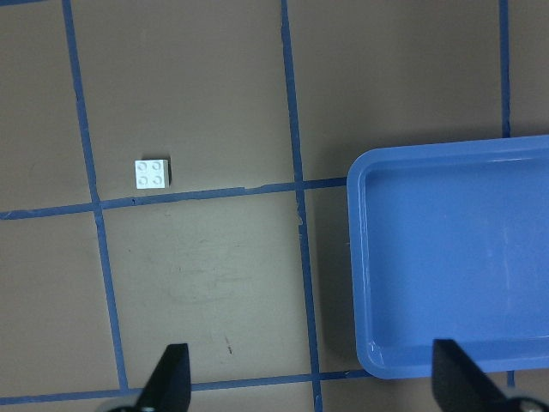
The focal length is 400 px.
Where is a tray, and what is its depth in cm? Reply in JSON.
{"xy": [449, 218], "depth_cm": 46.3}
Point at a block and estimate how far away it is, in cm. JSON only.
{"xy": [151, 172], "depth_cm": 44.9}
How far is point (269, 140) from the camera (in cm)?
46.0
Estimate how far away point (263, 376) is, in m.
0.494
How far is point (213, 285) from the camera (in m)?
0.482
